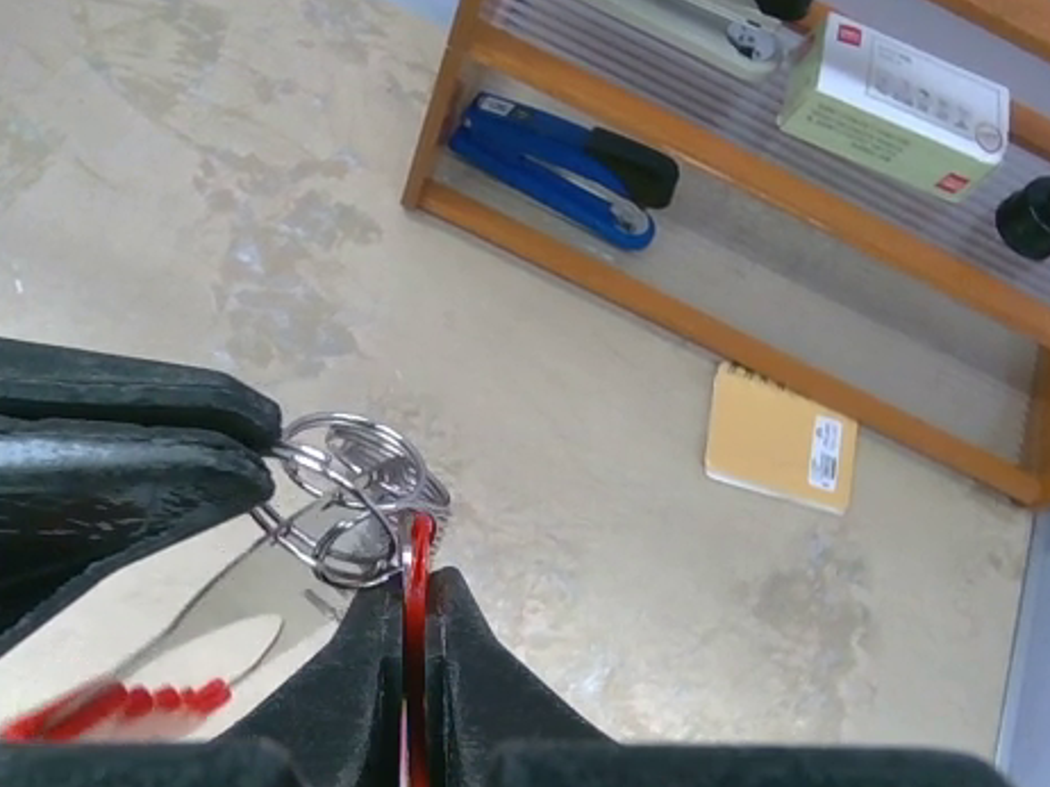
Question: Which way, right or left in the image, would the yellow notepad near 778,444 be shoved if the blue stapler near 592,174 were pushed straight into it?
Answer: right

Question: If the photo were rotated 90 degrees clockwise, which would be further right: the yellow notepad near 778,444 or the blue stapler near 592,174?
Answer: the blue stapler

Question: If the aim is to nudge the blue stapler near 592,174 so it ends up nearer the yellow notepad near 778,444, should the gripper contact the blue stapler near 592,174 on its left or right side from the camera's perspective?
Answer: left

